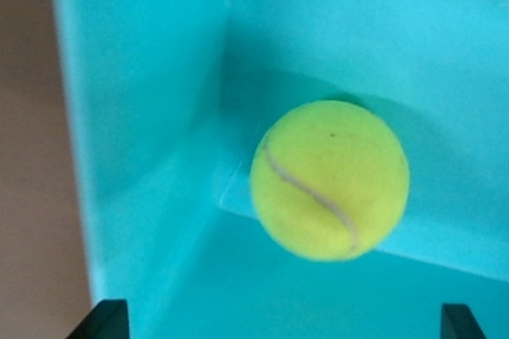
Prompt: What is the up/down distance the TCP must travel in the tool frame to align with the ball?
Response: 0.041 meters up.

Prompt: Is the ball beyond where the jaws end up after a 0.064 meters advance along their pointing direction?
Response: No.

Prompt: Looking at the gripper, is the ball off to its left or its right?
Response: Right.

